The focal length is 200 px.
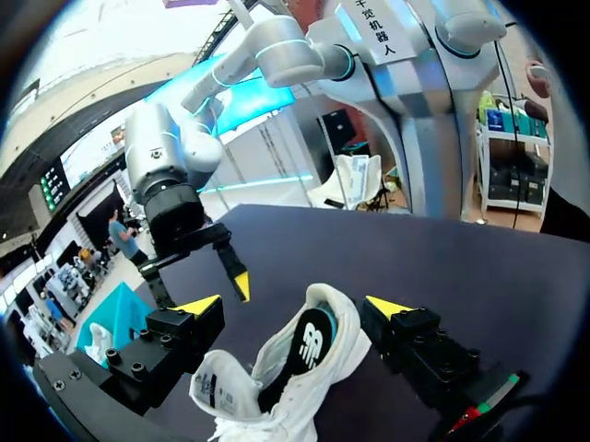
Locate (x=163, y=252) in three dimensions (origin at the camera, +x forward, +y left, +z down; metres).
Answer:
(0.204, 0.162, 0.034)

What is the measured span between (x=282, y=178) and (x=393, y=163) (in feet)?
7.629

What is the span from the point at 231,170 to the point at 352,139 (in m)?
3.367

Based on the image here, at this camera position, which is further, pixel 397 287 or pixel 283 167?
pixel 283 167

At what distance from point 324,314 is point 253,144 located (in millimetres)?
4130

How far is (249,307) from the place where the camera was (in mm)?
379

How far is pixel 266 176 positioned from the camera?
4.160 m

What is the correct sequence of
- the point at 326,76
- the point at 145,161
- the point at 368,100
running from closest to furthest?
the point at 145,161, the point at 326,76, the point at 368,100

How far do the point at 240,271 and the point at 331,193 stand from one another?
138.7 cm

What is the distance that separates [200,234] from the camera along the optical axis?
0.764 ft

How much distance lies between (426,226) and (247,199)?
3.672 m

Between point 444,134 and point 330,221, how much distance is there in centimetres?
48.5

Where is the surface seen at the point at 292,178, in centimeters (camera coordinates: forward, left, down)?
(379.8, 0.9, -94.3)

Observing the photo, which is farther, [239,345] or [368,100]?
[368,100]

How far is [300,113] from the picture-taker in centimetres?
166.5

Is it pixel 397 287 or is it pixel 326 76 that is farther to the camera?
pixel 326 76

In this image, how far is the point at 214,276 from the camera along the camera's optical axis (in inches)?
20.87

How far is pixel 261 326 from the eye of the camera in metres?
0.325

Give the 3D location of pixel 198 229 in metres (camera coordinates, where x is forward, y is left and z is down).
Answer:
(0.235, 0.124, 0.005)

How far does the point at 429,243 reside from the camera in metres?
0.322

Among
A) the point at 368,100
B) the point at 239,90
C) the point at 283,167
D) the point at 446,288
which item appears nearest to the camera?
the point at 446,288

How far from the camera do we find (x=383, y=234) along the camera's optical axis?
407mm

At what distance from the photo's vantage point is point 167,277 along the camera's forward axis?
647 millimetres
